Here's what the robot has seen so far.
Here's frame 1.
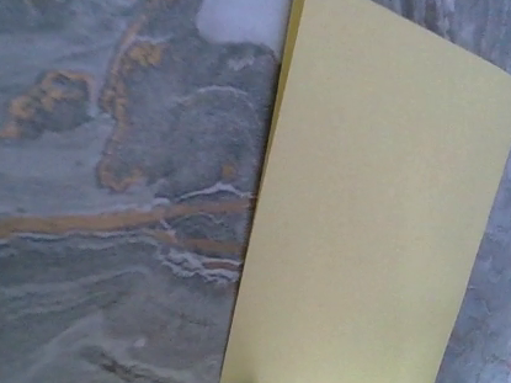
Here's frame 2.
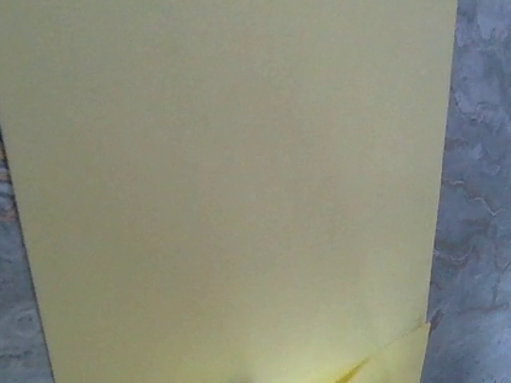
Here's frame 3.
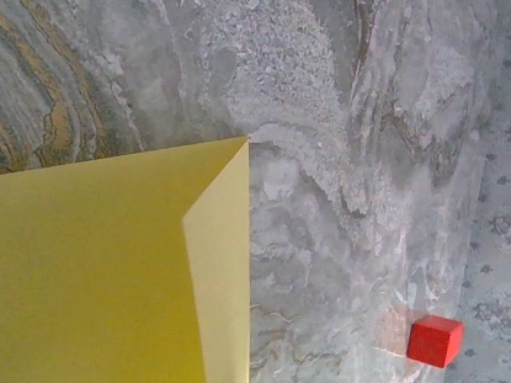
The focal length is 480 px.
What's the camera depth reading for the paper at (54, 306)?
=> Approx. 9.9 centimetres
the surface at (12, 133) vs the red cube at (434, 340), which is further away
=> The red cube at (434, 340)
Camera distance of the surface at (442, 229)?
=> Approx. 42.2 centimetres
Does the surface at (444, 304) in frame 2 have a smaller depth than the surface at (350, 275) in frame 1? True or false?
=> False
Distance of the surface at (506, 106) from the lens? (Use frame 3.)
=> Approx. 60.3 centimetres
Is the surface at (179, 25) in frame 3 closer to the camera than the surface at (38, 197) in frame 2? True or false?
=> False
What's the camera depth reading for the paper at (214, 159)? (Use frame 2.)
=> Approx. 7.7 centimetres
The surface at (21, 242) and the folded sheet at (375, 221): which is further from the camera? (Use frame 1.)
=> The folded sheet at (375, 221)
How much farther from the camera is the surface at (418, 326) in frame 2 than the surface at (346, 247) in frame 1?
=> 3.4 centimetres
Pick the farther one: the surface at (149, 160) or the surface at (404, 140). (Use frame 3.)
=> The surface at (404, 140)
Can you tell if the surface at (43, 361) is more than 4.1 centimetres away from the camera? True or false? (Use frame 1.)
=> True
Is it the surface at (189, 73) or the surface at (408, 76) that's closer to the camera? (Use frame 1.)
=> The surface at (189, 73)
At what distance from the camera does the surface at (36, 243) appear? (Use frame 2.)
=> Approx. 5.9 centimetres
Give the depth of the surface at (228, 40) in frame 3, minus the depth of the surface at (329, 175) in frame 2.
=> 4.4 centimetres
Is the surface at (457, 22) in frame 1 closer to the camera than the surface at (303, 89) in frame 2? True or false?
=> False
